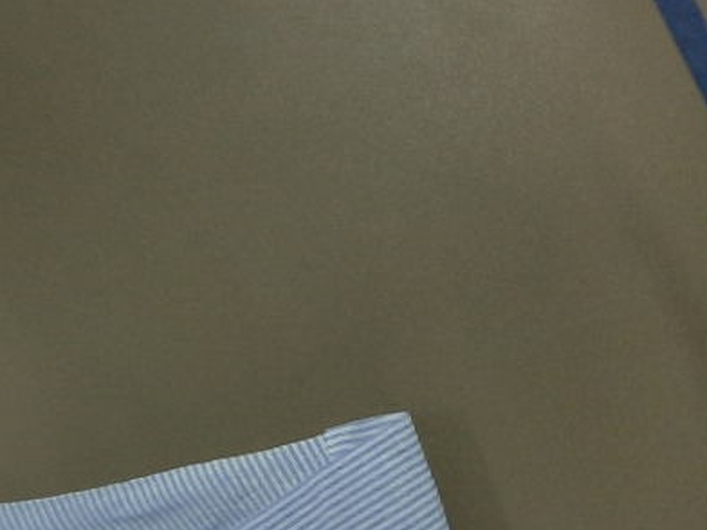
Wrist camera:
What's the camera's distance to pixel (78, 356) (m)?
about 0.261 m
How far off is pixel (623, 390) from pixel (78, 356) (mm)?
about 166 mm
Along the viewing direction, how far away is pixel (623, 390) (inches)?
about 9.5 in
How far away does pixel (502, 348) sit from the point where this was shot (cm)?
about 24.6 cm
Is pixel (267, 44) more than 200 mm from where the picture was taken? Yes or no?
yes
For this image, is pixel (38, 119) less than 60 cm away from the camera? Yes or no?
yes
